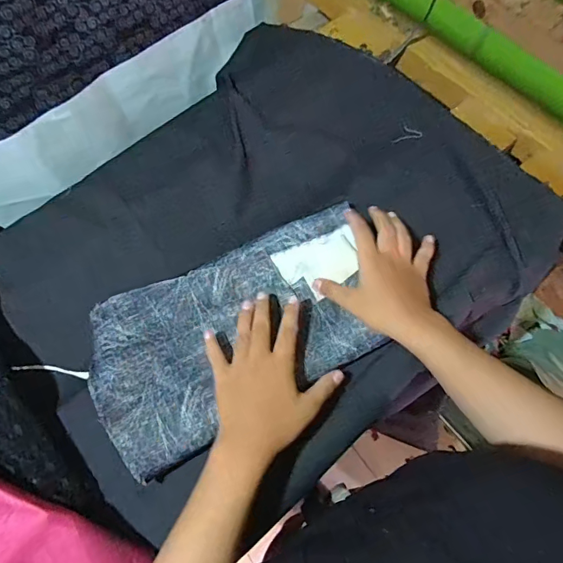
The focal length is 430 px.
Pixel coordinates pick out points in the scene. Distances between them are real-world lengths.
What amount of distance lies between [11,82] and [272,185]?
1.289 ft

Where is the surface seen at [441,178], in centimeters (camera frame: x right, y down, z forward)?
(19.5, -12.6, 53.1)

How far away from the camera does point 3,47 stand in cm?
56.2

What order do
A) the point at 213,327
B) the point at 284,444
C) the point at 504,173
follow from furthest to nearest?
the point at 504,173, the point at 213,327, the point at 284,444

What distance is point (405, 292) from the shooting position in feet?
1.393

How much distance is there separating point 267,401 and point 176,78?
2.098ft

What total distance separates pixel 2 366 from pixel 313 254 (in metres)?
0.350

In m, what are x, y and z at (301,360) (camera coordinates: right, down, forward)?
(0.020, 0.080, 0.436)

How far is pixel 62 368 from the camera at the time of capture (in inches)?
19.59

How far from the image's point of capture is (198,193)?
568mm

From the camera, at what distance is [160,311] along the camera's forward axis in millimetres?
480

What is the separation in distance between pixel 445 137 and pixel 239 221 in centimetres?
28.8

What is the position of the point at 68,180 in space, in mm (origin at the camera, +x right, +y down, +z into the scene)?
(-373, -177, 751)

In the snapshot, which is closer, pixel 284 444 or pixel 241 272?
pixel 284 444

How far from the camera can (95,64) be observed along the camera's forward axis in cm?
66.0

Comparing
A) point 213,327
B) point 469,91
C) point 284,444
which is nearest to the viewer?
point 284,444

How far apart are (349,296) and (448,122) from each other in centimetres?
30.5

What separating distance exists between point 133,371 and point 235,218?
0.770 ft

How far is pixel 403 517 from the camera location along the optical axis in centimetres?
26.6

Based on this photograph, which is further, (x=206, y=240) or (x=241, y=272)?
(x=206, y=240)

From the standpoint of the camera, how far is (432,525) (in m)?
0.248

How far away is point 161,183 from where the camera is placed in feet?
1.853

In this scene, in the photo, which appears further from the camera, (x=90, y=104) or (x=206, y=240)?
(x=90, y=104)
